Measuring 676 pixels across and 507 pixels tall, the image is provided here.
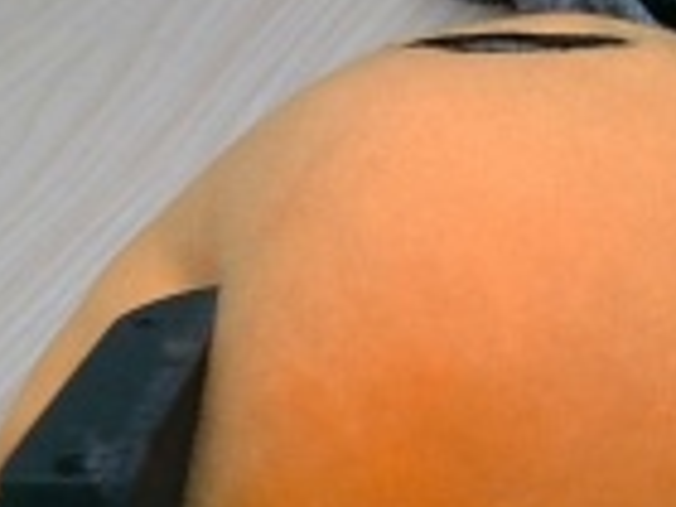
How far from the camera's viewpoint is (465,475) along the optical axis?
0.070 metres

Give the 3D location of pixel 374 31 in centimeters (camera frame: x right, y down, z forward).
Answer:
(1.2, -6.8, 32.8)

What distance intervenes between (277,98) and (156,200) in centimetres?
5.0

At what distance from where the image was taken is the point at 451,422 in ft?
0.235

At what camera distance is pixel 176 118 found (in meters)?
0.314

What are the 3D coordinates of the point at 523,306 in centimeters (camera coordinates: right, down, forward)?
(1.3, 0.4, 7.4)

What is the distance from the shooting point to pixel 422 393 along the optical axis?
0.073m

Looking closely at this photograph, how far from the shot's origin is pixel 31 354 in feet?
0.817

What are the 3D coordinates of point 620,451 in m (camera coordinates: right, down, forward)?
(0.019, 0.014, 0.070)

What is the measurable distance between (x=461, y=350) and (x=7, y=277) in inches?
8.65

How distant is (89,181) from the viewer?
29.9 cm

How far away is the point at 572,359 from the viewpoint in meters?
0.072

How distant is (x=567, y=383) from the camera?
7.2cm

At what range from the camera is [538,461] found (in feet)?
0.230
